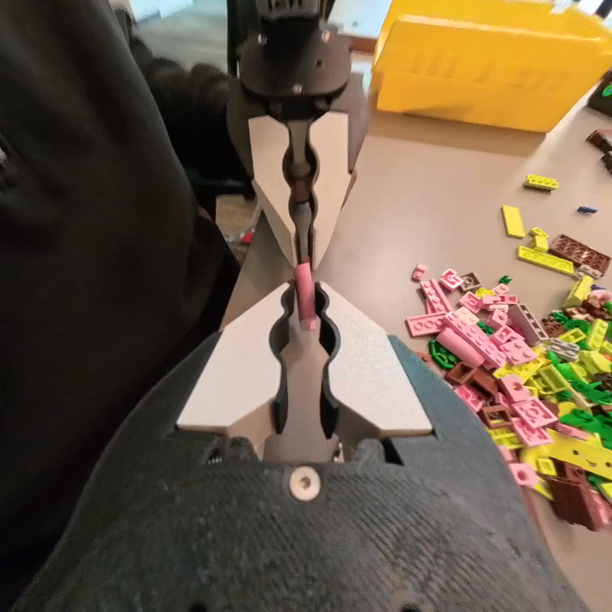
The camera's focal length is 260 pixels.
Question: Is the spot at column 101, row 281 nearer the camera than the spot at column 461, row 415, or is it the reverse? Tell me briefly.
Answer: The spot at column 461, row 415.

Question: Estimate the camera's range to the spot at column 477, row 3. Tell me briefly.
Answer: Around 41.6 centimetres.

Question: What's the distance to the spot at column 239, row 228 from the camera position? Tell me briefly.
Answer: Somewhere near 130.4 centimetres.

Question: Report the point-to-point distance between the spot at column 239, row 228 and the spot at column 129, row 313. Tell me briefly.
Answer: My estimate is 124.2 centimetres.

